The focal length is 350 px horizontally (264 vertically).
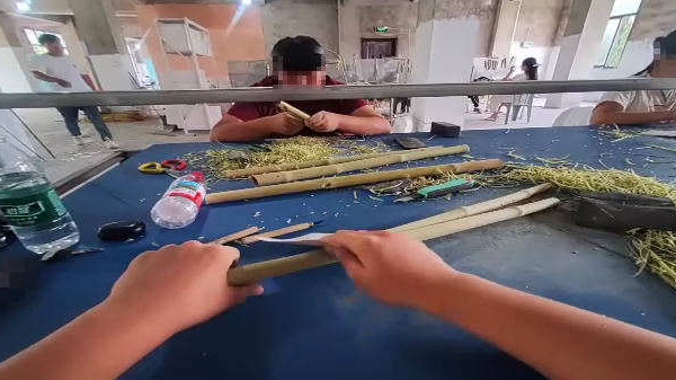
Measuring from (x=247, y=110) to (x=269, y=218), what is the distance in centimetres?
91.5

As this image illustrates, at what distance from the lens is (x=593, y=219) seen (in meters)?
0.540

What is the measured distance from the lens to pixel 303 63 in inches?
48.82

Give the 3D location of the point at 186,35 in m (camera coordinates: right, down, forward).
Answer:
(-2.006, -2.720, 4.791)

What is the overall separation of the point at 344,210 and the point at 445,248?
20.7cm

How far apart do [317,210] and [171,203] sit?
23.9 cm

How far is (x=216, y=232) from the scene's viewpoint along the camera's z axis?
55.0 cm

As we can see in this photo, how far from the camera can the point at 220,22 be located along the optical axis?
745.0cm

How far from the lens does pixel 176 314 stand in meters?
0.283

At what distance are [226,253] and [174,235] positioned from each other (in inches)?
10.15

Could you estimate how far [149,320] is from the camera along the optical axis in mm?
269

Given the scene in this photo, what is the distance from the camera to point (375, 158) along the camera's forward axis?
2.881 feet

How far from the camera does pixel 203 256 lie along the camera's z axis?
32.4 cm

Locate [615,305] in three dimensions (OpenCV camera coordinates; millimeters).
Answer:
(296, 163, 368)

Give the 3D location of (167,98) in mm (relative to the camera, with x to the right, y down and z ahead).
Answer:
(-500, -356, 1055)

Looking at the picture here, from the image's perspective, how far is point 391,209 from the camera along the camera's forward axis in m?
0.625
